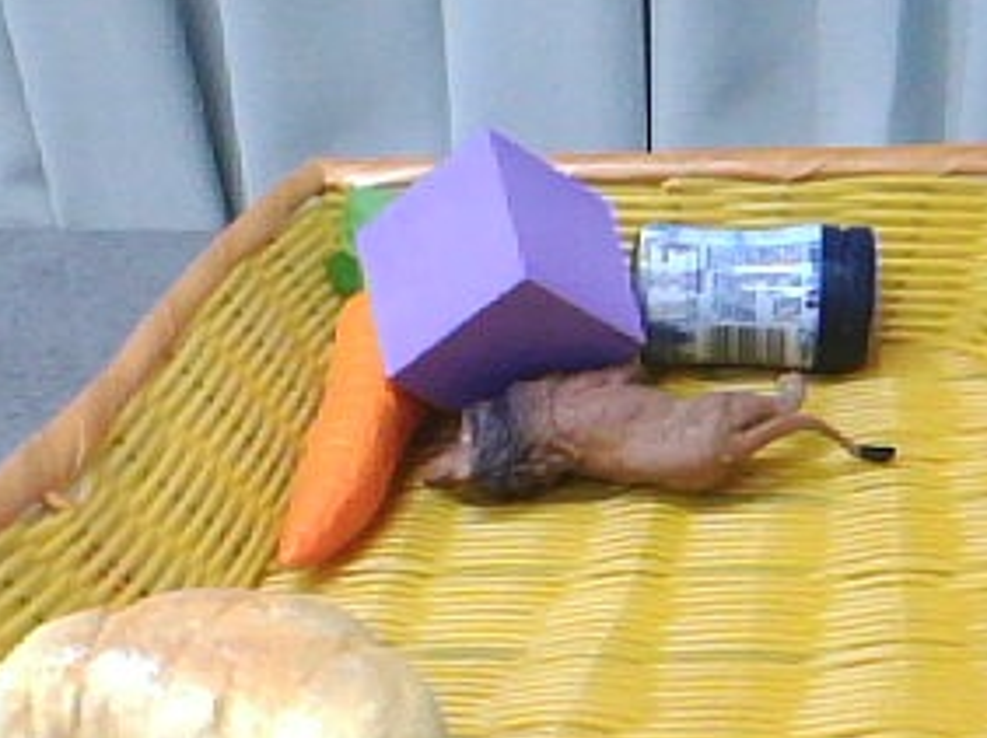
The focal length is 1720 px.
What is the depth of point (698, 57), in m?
0.716
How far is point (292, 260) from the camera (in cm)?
57.3
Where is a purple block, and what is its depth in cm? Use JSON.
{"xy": [495, 260], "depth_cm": 49.5}
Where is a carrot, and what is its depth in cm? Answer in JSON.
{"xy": [362, 431], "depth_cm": 50.6}
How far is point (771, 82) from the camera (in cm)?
72.3
